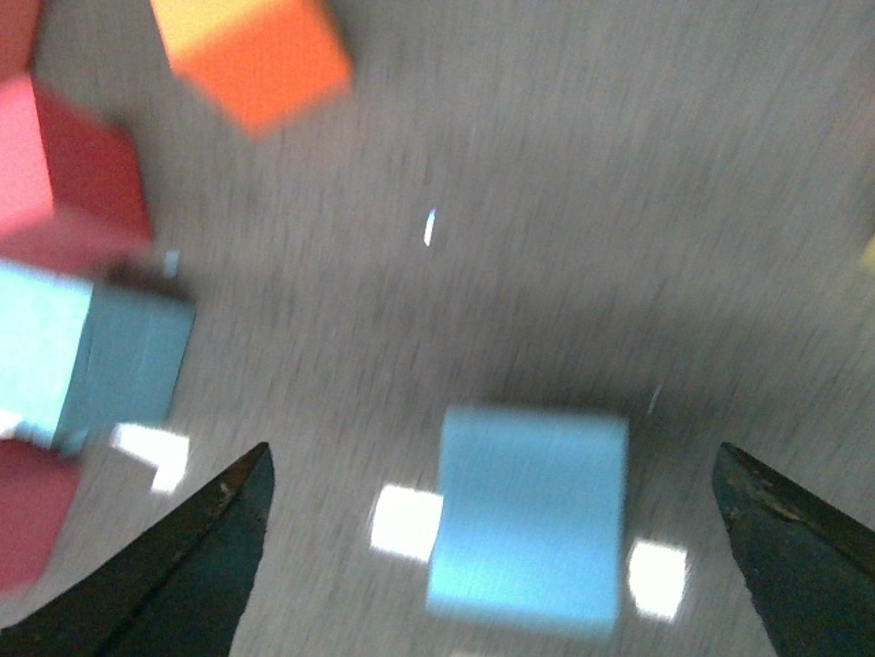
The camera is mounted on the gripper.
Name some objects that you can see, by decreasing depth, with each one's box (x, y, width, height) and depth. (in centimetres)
1. red cube: [0, 439, 79, 152], 24.2 cm
2. red cube: [0, 74, 152, 200], 22.9 cm
3. orange cube: [152, 0, 201, 134], 22.1 cm
4. blue cube: [0, 261, 194, 189], 20.2 cm
5. blue cube: [427, 408, 201, 228], 15.3 cm

